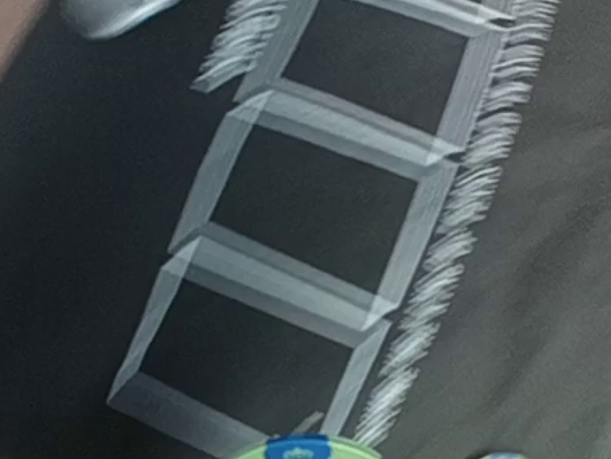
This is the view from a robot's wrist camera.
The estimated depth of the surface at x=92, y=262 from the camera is 25 cm.
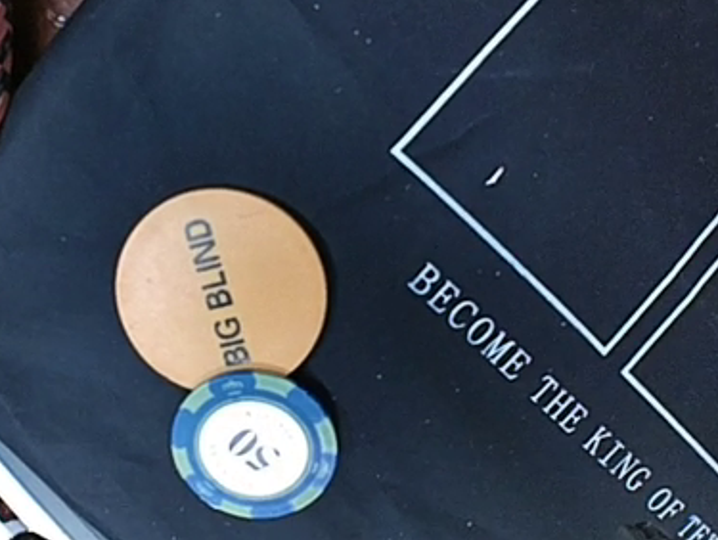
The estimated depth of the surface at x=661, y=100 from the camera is 14 cm.
